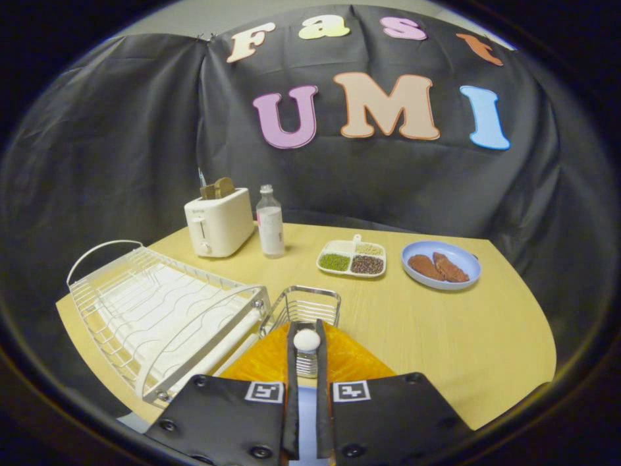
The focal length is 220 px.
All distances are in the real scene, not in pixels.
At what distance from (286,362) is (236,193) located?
57.9 cm

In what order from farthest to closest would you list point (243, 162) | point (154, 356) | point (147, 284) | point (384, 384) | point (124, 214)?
1. point (243, 162)
2. point (124, 214)
3. point (147, 284)
4. point (154, 356)
5. point (384, 384)

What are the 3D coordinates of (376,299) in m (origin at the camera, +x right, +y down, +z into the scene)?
(0.122, 0.139, 0.367)

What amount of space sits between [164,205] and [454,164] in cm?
122.2

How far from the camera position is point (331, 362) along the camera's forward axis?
81 mm

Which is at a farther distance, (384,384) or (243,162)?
(243,162)

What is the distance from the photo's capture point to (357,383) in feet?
0.197

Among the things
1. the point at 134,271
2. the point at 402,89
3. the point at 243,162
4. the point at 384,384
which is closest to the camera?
the point at 384,384

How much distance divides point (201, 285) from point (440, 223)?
0.770 metres

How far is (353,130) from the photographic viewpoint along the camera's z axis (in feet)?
2.254

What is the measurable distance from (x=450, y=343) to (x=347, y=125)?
790 millimetres

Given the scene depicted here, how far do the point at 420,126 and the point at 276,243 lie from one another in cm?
65.1

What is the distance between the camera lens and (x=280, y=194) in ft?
2.988

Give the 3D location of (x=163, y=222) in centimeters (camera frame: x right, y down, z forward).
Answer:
(-69.9, -6.5, 85.7)

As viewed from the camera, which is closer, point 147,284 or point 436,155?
point 147,284

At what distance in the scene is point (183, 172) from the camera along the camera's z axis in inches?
36.67

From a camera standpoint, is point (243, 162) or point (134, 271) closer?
point (134, 271)

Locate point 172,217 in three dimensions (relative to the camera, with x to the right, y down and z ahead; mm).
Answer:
(-680, -96, 906)

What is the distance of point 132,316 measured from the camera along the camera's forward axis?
296 mm

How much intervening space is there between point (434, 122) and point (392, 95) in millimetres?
186

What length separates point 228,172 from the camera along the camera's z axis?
38.48 inches

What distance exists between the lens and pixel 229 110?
0.841 meters

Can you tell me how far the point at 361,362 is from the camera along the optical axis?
0.261ft
